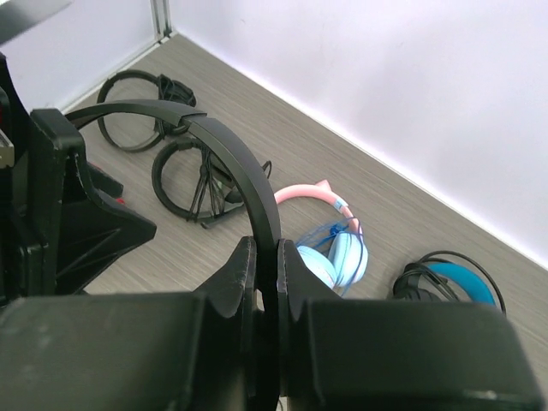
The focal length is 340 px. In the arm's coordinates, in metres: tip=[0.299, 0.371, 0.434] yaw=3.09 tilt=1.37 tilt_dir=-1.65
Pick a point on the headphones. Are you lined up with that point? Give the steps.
Headphones: pixel (339, 269)
Where the gripper would land if it went straight down: (269, 245)
Error right in the picture ~ 0.165 m
Error up in the picture ~ 0.108 m (measured in the arm's xy plane; from this camera angle, the point appears below the landing spot)
Picture right, in the arm's axes = (cos(yaw), sin(yaw)) = (cos(3.09), sin(3.09)) = (-0.999, 0.052)
Picture up, in the arm's axes = (-sin(yaw), cos(yaw)) = (-0.052, -0.999)
Move = error right * picture right + error up * picture up = 0.165 * (-0.999, 0.052) + 0.108 * (-0.052, -0.999) = (-0.170, -0.099) m
Target = tip + move = (0.299, 0.371) + (-0.170, -0.099) = (0.129, 0.272) m
Distance to move = sqrt((-0.170)**2 + (-0.099)**2) = 0.197 m
Lined up (within 0.02 m)? 0.197 >= 0.02, so no
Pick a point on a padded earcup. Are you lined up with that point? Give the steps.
Padded earcup: pixel (317, 263)
Where the gripper would land if it went straight down: (269, 245)
Error right in the picture ~ 0.125 m
Error up in the picture ~ 0.112 m (measured in the arm's xy plane; from this camera angle, the point appears below the landing spot)
Picture right, in the arm's axes = (cos(yaw), sin(yaw)) = (cos(3.09), sin(3.09)) = (-0.999, 0.052)
Picture up, in the arm's axes = (-sin(yaw), cos(yaw)) = (-0.052, -0.999)
Move = error right * picture right + error up * picture up = 0.125 * (-0.999, 0.052) + 0.112 * (-0.052, -0.999) = (-0.131, -0.105) m
Target = tip + move = (0.299, 0.371) + (-0.131, -0.105) = (0.168, 0.266) m
Distance to move = sqrt((-0.131)**2 + (-0.105)**2) = 0.168 m
Lined up (within 0.02 m)? 0.168 >= 0.02, so no
